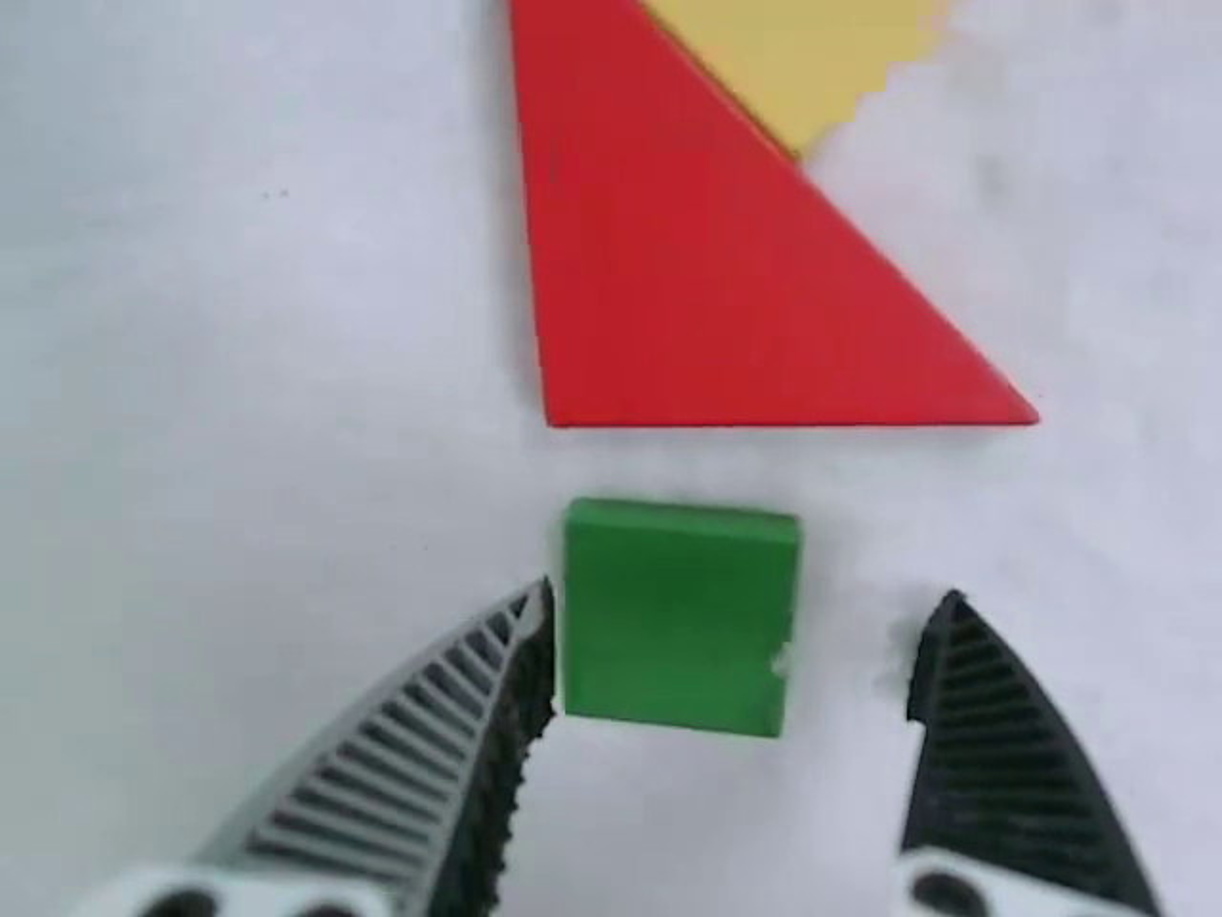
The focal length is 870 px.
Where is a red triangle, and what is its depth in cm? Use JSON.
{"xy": [707, 268], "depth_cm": 11.2}
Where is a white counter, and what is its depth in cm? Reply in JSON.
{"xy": [231, 383], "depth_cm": 13.4}
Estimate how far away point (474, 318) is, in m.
0.125
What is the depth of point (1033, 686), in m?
0.103
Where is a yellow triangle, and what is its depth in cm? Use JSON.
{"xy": [802, 58], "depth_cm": 10.1}
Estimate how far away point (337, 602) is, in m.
0.145
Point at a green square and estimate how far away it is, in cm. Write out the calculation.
Position in the image: (678, 616)
Endpoints: (561, 606), (793, 626)
Span in the image = sqrt((793 - 561)^2 + (626 - 606)^2) = 233 px
Real span ≈ 3.5 cm
Distance from the camera = focal length * real span / span in the image = 870 * 3.5 / 233 = 13.1 cm
